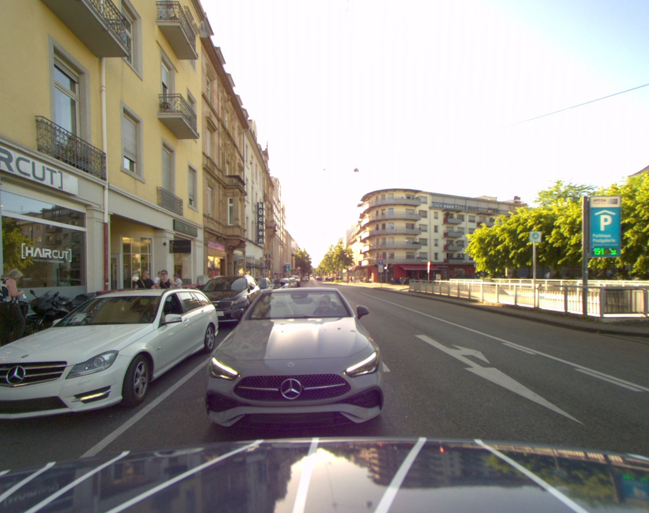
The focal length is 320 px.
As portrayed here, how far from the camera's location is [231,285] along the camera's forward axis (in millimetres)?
11165

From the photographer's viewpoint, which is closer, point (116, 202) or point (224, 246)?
point (116, 202)

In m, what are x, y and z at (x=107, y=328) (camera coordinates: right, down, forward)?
(-3.84, 1.28, 5.38)

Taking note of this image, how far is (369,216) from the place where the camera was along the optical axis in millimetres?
70090

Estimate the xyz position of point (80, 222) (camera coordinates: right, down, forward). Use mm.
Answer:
(-7378, -1011, 9420)

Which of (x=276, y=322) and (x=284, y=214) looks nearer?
(x=276, y=322)

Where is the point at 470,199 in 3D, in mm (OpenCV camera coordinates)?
(31409, -12115, 70601)

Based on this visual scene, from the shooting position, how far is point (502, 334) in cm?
887

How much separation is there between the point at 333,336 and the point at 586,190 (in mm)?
51799

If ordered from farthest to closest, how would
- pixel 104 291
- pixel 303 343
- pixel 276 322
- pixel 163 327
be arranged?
pixel 104 291
pixel 276 322
pixel 163 327
pixel 303 343

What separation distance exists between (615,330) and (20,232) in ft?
62.9

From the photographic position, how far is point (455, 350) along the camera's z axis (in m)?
6.90

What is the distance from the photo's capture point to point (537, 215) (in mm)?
28147

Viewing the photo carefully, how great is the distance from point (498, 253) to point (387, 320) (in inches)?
985

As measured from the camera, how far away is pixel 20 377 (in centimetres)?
307

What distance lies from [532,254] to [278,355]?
31.9 meters

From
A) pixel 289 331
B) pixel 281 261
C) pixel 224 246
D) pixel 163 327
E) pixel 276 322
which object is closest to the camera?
pixel 289 331

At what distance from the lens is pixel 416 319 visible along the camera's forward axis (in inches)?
461

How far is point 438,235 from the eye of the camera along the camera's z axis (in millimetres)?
66327

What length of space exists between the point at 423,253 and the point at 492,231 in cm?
3064

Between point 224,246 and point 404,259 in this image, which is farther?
point 404,259

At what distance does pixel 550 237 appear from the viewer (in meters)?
26.8

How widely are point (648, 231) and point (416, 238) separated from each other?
1734 inches
